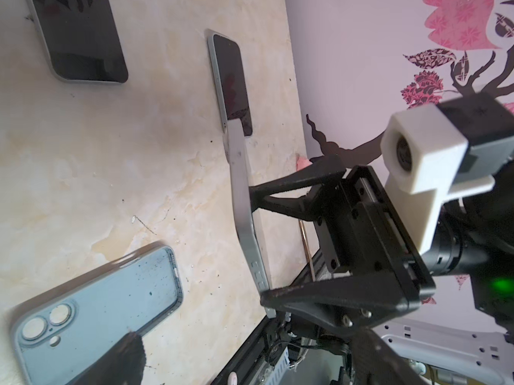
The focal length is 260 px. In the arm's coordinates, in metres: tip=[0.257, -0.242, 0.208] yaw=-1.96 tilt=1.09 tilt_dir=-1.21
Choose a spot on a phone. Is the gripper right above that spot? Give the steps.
Phone: pixel (70, 7)
Spot straight below the gripper: (45, 297)
Offset right in the image ≈ -0.014 m, after correcting for the viewing angle (in raw pixels, the point is right of the landing spot)
Offset up in the image ≈ 0.233 m
Image right, in the arm's axes = (cos(yaw), sin(yaw)) = (cos(-1.96), sin(-1.96)) = (-0.379, -0.925)
Image up, in the arm's axes = (-sin(yaw), cos(yaw)) = (0.925, -0.379)
Move = offset right × image right + offset up × image up = -0.014 × (-0.379, -0.925) + 0.233 × (0.925, -0.379) = (0.221, -0.075) m
Target = tip + move = (0.257, -0.242) + (0.221, -0.075) = (0.478, -0.317) m
Length of the move = √(0.221² + (-0.075)²) = 0.233 m
Lined up (within 0.02 m)? 0.233 ≥ 0.02, so no
